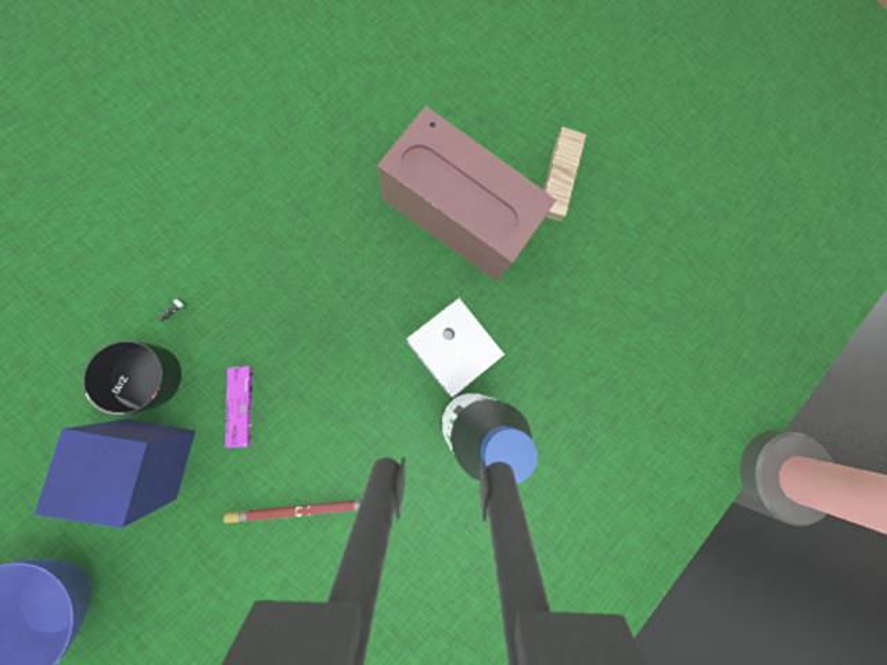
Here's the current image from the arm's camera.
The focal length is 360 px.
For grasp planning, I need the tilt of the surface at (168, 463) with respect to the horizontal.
90°.
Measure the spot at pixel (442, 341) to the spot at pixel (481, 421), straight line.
10.0cm.
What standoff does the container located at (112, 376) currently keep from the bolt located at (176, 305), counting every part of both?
2.2cm.
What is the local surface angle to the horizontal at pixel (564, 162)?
0°.
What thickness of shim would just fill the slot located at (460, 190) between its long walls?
3.4cm.
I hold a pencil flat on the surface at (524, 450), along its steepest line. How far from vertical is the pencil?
90°.
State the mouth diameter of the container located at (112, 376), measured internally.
6.0cm.
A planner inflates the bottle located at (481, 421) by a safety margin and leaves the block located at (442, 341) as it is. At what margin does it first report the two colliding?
0.6cm.
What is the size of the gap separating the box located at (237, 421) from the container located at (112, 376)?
4.4cm.
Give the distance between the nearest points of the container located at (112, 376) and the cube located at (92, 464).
0.9cm.
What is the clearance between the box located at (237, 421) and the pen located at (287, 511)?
5.7cm.
